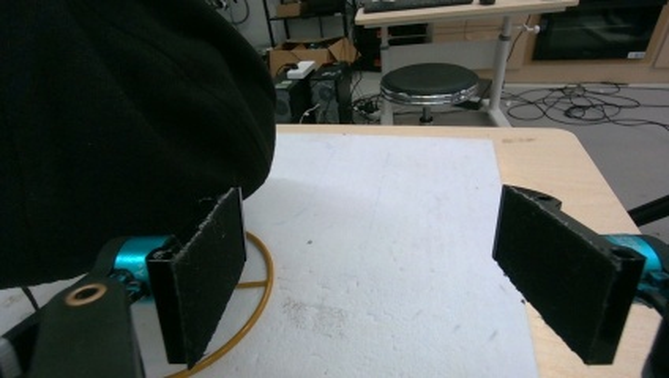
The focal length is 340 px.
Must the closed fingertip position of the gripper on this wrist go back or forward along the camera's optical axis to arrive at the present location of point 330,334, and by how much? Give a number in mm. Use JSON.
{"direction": "forward", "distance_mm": 126}

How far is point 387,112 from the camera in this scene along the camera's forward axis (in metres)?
1.946

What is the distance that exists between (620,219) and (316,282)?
298 mm

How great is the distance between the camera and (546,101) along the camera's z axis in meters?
2.057

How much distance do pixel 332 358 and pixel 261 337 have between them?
0.054 meters

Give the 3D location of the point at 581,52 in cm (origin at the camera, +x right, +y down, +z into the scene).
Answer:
(154.9, -85.4, 213.5)

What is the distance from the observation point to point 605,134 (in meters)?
1.676

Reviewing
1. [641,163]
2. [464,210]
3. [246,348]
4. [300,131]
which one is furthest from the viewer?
[641,163]

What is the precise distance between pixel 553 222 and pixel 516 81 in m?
2.644

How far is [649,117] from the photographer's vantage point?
1765 millimetres

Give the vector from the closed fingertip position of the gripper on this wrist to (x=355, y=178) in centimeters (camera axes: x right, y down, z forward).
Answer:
(1.6, -1.8, 28.4)

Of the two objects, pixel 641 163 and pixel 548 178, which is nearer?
pixel 548 178

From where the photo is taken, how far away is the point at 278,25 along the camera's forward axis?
322.5 centimetres

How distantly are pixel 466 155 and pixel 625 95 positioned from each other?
2.290 m

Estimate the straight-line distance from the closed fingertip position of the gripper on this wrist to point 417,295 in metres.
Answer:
0.171

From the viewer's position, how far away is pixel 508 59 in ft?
7.416

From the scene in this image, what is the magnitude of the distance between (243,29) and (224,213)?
362.4 centimetres

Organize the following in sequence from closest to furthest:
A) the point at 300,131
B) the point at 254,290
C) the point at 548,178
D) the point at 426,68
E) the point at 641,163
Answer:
the point at 254,290 < the point at 548,178 < the point at 300,131 < the point at 426,68 < the point at 641,163

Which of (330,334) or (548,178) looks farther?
(548,178)

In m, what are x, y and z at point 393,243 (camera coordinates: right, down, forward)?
(0.052, 0.049, 0.305)

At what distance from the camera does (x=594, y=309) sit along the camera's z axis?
0.066 m

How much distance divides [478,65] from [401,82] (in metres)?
0.910

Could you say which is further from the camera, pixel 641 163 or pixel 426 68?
pixel 641 163

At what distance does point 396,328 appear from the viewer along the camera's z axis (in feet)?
0.780

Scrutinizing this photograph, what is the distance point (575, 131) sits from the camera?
173.4 centimetres

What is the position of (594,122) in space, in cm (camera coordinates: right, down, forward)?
(136.1, -35.0, 178.4)

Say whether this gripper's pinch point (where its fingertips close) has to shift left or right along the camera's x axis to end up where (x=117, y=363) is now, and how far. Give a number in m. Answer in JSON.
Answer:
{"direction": "left", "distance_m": 0.037}
